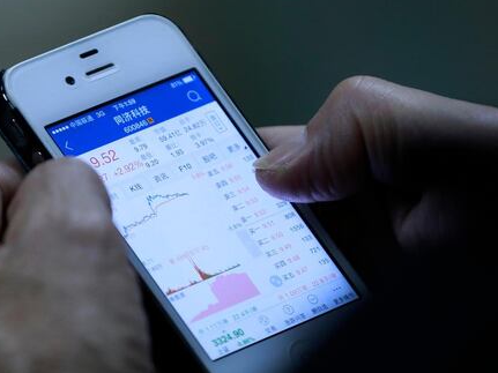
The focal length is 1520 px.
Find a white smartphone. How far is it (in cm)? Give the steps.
Position in the image: (186, 199)
Edges: (65, 46), (307, 351)
Size in the image = √((307 − 65)² + (351 − 46)²) = 389 px
Physical size ≈ 10.3 cm
Distance from the camera = focal length × physical size ÷ size in the image = 1520 × 10.3 ÷ 389 = 40.2 cm
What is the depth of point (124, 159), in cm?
40.4
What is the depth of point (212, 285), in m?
0.395
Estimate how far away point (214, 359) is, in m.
0.386
